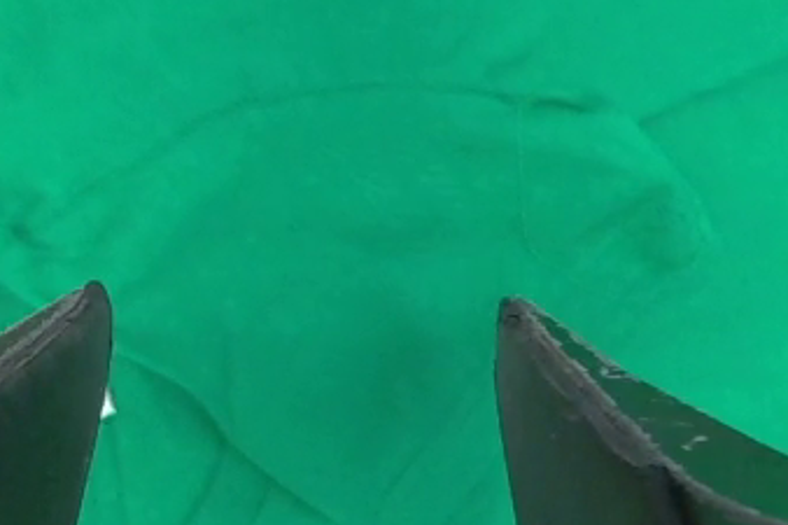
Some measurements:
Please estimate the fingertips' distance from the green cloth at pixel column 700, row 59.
That's about 22.8 cm.
